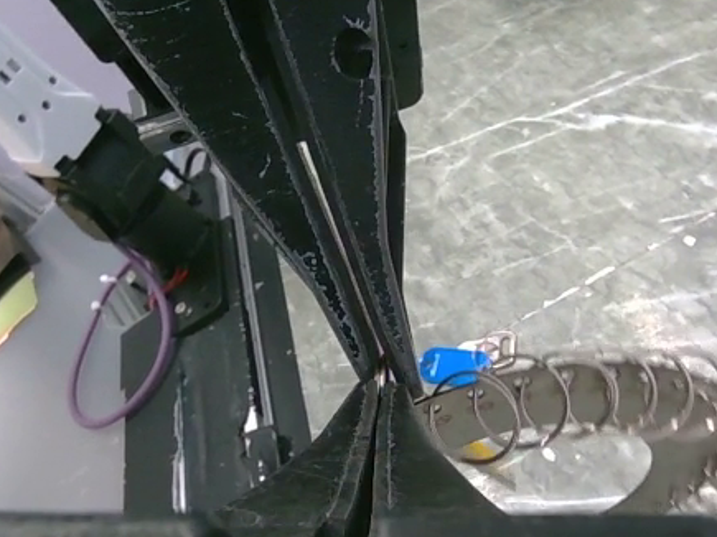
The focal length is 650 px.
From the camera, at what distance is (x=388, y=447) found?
100mm

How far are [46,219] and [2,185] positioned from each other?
0.066 meters

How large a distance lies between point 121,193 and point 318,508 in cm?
47.7

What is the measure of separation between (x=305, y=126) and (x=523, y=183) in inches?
13.18

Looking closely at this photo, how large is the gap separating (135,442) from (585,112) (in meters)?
0.406

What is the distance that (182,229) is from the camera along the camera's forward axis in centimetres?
57.0

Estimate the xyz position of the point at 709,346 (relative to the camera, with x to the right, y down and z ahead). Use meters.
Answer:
(0.175, 0.039, 0.308)

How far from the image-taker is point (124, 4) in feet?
0.368

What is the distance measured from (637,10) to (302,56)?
1.461 feet

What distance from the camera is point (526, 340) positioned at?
1.202ft

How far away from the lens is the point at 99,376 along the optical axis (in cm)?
57.1

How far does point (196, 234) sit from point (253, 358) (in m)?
0.150

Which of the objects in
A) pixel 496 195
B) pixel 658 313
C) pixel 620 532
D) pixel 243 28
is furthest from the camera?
pixel 496 195

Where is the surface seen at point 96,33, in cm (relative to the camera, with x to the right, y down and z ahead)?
(-5.2, -4.6, 13.5)

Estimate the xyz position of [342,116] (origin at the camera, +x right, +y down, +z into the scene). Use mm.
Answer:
(-3, -29, 128)

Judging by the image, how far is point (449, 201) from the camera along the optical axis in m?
0.468

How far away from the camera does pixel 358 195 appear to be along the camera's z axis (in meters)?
0.134

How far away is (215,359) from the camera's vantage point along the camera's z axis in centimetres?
50.3

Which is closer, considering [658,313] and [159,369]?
[658,313]

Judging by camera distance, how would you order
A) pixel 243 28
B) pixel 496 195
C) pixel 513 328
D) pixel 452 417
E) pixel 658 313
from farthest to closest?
pixel 496 195 → pixel 513 328 → pixel 658 313 → pixel 452 417 → pixel 243 28

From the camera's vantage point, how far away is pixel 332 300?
0.465 ft

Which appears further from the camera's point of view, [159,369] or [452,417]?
[159,369]

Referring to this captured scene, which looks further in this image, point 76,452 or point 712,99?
point 76,452
